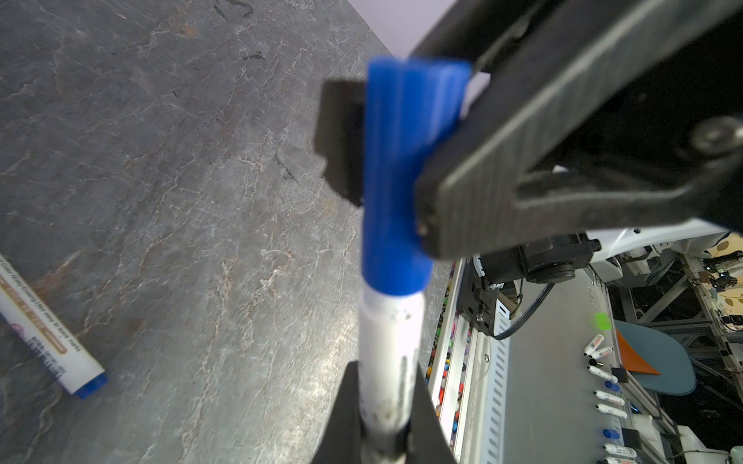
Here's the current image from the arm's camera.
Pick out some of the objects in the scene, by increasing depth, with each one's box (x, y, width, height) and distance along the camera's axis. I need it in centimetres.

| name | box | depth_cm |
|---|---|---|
| blue marker cap | [75, 373, 33, 26] | 14.5 |
| white marker with black cap | [602, 443, 35, 15] | 46.5 |
| blue plastic chair | [615, 321, 81, 75] | 119.0 |

